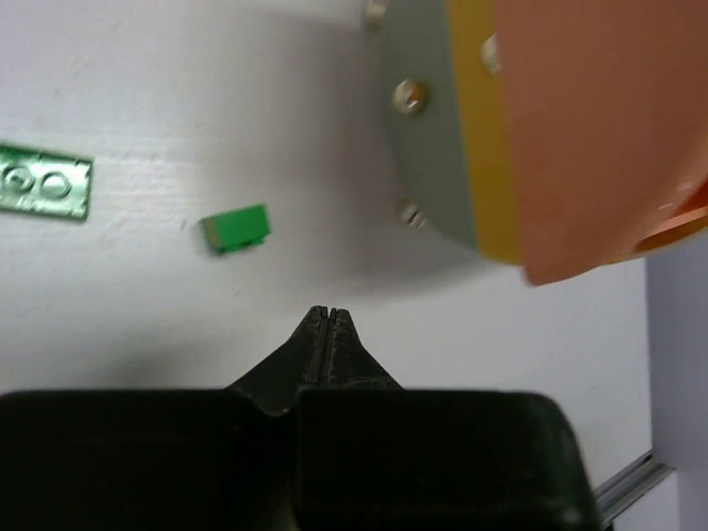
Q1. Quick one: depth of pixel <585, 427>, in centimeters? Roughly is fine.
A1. 52 cm

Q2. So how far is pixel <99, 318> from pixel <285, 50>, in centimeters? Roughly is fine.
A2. 21 cm

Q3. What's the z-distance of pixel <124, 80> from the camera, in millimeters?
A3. 245 mm

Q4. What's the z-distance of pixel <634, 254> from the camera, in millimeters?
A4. 209 mm

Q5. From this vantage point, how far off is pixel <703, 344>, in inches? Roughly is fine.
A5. 24 in

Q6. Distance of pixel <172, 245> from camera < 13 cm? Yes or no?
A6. no

